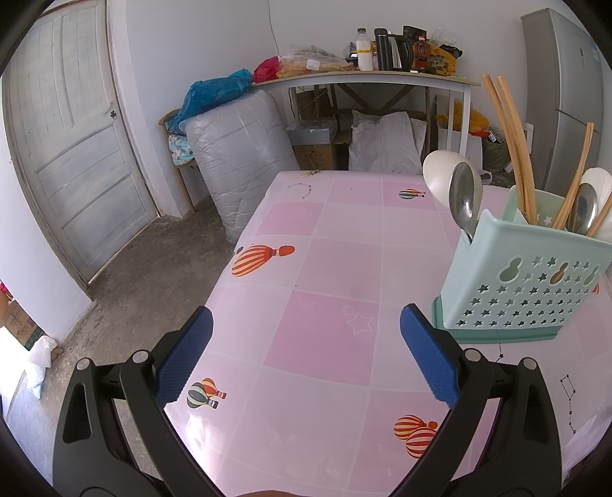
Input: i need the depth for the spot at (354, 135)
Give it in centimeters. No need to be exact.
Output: 127cm
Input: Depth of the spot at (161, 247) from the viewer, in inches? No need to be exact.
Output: 48in
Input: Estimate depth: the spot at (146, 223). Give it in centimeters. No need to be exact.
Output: 145cm
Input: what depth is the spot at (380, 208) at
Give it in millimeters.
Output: 378mm
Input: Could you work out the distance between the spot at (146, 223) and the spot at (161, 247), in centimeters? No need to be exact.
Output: 42cm
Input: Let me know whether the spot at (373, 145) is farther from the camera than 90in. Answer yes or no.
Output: no
